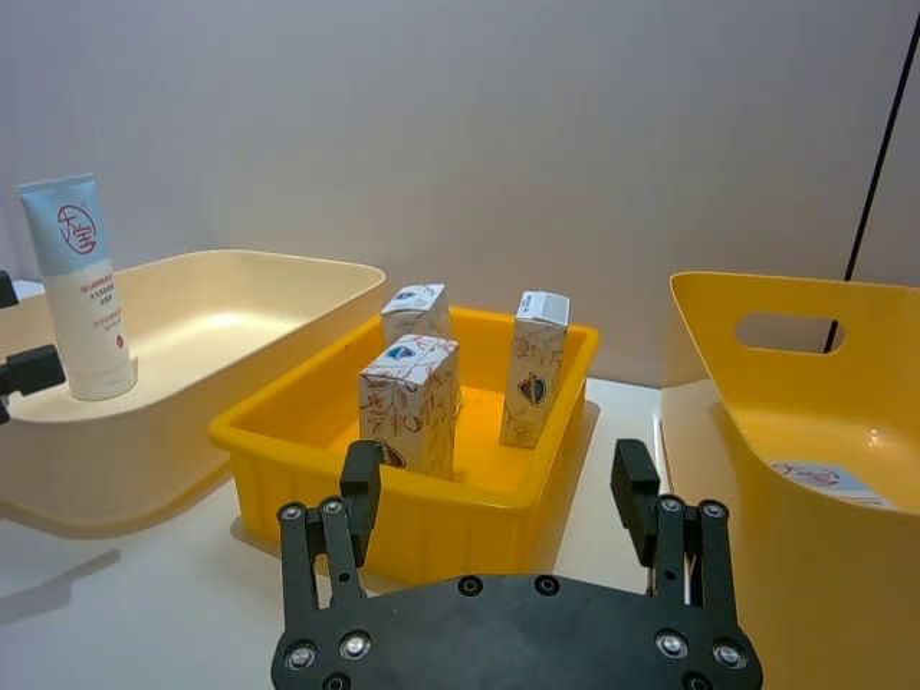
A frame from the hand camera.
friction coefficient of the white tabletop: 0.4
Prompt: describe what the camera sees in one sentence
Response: A black two-fingered gripper faces a yellow bin holding three patterned cartons, with a cream tub on the left, a taller yellow container on the right, and a white-and-blue tube at the far left by another gripper's black fingers.

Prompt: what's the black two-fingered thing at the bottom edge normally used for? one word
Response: Gripping

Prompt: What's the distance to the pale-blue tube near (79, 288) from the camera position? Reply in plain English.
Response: The camera sees the pale-blue tube near (79, 288) at a depth of 0.427 m.

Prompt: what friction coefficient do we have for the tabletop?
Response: 0.4

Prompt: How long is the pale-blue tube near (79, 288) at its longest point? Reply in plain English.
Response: The actual length of the pale-blue tube near (79, 288) is close to 0.175 m.

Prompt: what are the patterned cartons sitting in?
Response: the yellow bin in the middle

